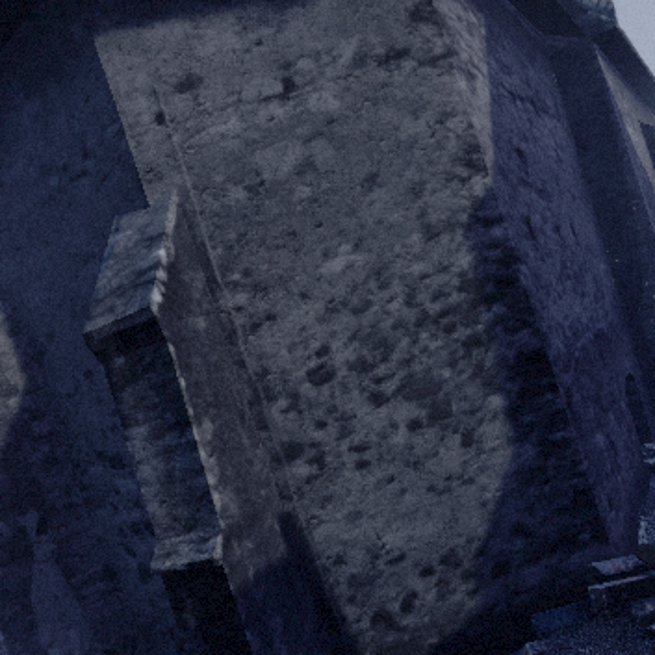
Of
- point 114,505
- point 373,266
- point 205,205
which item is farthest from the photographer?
point 114,505

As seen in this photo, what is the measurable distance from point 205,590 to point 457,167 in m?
4.56

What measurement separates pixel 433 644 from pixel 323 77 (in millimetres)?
5487

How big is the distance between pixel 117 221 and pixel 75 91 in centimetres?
132

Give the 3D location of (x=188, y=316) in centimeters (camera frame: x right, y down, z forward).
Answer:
(-116, -8, 479)

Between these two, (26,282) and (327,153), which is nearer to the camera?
(327,153)

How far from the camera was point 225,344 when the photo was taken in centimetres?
533

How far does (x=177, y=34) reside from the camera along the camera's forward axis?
5586mm

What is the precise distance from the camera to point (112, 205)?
5.59 metres

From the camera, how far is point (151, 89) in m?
5.46

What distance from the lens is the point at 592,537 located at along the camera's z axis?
239 inches

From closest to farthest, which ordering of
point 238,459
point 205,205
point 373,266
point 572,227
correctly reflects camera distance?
point 238,459
point 205,205
point 373,266
point 572,227

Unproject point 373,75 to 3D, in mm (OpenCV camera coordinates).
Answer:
(406, -2401, 6052)

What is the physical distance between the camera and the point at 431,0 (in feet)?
20.7

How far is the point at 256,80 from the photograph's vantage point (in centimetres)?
573

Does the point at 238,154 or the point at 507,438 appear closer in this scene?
the point at 238,154

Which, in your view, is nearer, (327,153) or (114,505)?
(327,153)

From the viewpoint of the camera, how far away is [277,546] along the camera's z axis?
4949mm

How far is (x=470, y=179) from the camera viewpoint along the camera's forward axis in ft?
20.3

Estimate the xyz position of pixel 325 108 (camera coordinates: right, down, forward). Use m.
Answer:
(-0.05, -2.05, 5.88)

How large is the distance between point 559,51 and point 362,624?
404 inches

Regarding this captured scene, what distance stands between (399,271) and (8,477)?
488 centimetres

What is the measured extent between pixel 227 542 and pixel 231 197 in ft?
10.1
